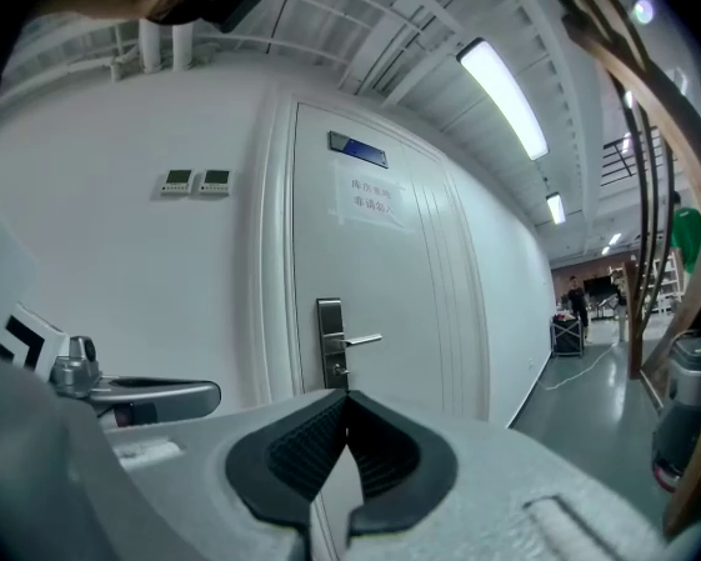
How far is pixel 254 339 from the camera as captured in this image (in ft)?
1.32

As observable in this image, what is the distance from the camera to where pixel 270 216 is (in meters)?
0.48

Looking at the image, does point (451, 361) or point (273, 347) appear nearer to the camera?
point (273, 347)

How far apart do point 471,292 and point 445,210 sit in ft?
1.48

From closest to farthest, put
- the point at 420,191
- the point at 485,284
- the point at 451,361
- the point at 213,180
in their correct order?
the point at 213,180
the point at 451,361
the point at 420,191
the point at 485,284

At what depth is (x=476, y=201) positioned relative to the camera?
3.912 ft

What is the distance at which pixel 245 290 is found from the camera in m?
0.42

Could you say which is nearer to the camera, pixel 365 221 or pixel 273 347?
pixel 273 347

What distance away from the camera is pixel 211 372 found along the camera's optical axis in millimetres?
340

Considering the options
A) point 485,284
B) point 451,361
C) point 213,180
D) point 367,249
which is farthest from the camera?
point 485,284

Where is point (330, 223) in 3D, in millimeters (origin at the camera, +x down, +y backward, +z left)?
(-181, -582, 62)

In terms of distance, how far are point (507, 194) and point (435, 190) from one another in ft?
6.12

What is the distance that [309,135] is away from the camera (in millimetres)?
615

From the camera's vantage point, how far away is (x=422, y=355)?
645 mm

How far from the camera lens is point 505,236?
137.0 cm

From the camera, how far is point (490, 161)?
4.952 feet

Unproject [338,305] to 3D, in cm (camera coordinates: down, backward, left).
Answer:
(7.1, -53.2, 3.6)

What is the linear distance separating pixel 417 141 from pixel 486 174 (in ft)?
3.93

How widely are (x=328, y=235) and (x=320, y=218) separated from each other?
6.0 cm

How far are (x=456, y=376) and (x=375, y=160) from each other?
3.312ft

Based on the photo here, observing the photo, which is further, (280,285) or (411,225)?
(411,225)

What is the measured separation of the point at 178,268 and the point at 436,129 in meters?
1.85

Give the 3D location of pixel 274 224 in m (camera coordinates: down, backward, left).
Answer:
(-0.153, -0.481, 0.204)
